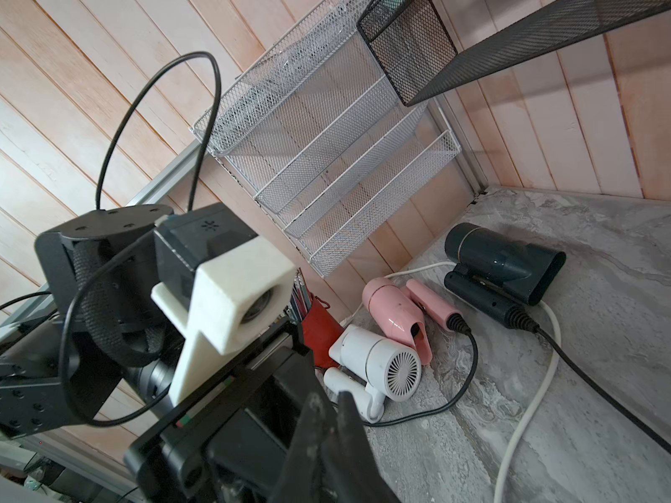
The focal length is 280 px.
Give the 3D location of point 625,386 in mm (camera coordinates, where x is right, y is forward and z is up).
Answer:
(261, 258, -113)

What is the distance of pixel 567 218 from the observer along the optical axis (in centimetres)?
42.9

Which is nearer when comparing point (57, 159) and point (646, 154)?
point (646, 154)

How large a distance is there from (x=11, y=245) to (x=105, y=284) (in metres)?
0.559

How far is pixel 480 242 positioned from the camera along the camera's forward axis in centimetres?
41.5

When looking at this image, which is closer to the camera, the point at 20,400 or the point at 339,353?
the point at 20,400

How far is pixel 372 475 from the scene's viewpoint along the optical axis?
0.203 feet

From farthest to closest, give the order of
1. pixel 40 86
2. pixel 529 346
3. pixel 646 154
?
pixel 40 86
pixel 646 154
pixel 529 346

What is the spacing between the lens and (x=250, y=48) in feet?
1.584

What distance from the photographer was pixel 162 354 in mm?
168

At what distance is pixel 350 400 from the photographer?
87 millimetres

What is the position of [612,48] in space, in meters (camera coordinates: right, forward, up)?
(0.329, 0.335, 0.224)

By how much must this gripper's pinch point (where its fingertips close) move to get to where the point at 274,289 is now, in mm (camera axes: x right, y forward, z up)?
(-21, 3, 37)

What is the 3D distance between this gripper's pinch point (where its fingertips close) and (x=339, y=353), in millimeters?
389

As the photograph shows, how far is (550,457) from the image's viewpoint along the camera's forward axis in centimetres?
25.8

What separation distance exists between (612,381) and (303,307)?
37.8 cm

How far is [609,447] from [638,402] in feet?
0.149

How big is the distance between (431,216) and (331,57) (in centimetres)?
37.5

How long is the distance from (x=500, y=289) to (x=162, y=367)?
407 mm

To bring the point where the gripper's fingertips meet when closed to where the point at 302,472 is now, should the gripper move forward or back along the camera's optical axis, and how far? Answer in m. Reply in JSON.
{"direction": "back", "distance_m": 0.037}

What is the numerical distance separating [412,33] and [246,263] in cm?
50.9

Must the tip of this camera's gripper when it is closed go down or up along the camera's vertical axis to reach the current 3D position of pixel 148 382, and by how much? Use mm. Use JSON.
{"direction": "down", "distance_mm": 23}

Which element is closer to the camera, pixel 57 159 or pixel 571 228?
pixel 571 228

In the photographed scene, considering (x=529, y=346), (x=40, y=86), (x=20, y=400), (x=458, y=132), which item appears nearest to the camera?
(x=20, y=400)

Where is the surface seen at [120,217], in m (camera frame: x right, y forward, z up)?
(-0.129, 0.166, 0.019)

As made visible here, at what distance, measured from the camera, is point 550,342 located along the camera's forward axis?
1.005ft

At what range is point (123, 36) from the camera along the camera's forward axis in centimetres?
44.8
